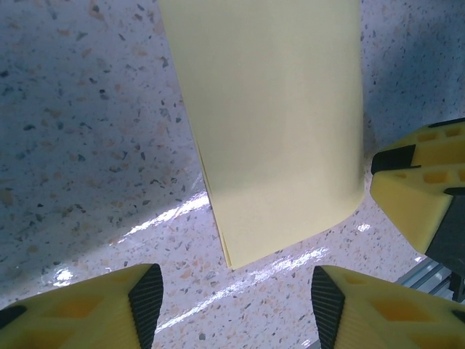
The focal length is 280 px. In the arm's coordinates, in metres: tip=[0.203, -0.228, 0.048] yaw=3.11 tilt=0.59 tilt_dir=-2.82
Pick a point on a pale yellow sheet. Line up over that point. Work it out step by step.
Pale yellow sheet: at (269, 68)
Spot straight below the gripper: (190, 231)
Offset right in the image: about 0.041 m
Offset up in the image: about 0.068 m
Image right, in the arm's axes = (cos(yaw), sin(yaw)) = (cos(3.11), sin(3.11)) = (-1.000, 0.032)
Image up, in the arm's axes = (-sin(yaw), cos(yaw)) = (-0.032, -1.000)
Move = offset right * image right + offset up * image up = 0.041 * (-1.000, 0.032) + 0.068 * (-0.032, -1.000) = (-0.043, -0.067) m
New position = tip + move = (0.203, -0.228) + (-0.043, -0.067) = (0.160, -0.295) m
Distance to move = sqrt((-0.043)^2 + (-0.067)^2) = 0.080 m
Lined up before the move (within 0.02 m)? 0.080 >= 0.02, so no
